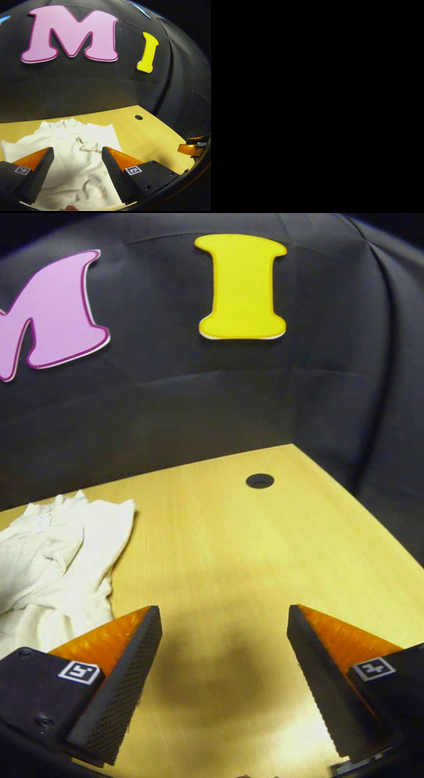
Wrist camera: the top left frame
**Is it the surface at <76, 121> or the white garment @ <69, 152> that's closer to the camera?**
white garment @ <69, 152>

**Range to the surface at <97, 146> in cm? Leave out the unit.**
33.6

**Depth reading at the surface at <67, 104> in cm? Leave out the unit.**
37.9

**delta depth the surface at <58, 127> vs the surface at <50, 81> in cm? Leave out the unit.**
10.1

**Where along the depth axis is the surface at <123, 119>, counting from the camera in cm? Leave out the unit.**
54.1

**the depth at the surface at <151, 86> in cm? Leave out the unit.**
59.2

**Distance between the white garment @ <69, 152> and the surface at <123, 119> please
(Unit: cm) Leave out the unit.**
35.5

